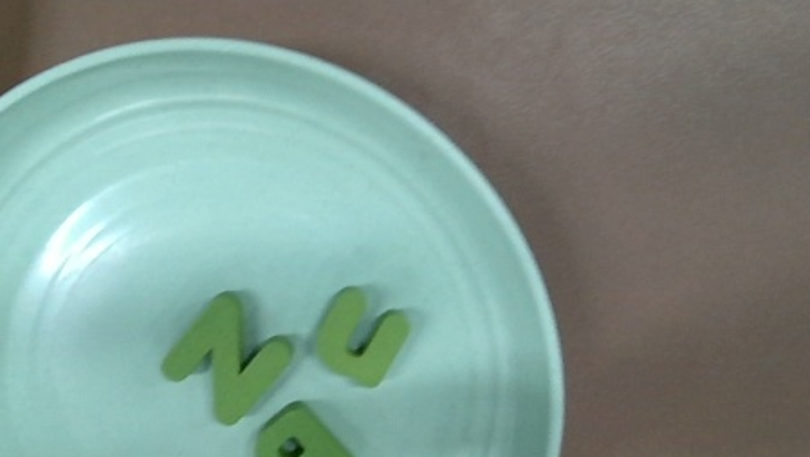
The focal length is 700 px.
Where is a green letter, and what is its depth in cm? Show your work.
Pixel: (215, 340)
Edge pixels: (191, 327), (266, 390)
Span in the image = √((266 − 191)² + (390 − 327)²) = 98 px
True span ≈ 2.9 cm
Distance from the camera = focal length × true span / span in the image = 700 × 2.9 / 98 = 20.7 cm
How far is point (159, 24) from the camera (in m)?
0.207
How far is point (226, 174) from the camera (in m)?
0.207
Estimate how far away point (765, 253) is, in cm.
20.3
